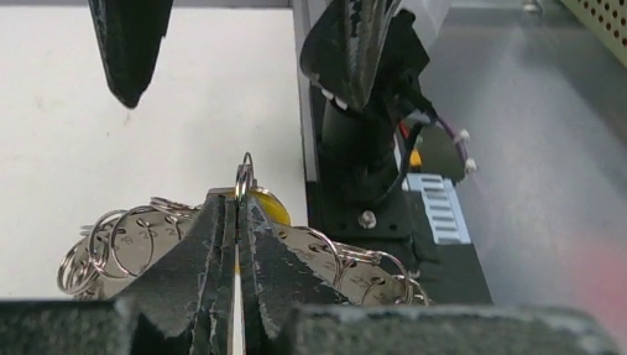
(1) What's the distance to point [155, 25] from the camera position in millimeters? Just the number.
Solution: 157
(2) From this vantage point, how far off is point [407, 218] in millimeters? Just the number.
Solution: 449
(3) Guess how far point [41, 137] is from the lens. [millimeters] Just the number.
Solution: 465
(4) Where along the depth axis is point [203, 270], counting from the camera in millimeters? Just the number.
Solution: 91
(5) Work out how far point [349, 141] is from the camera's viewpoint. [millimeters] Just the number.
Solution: 436
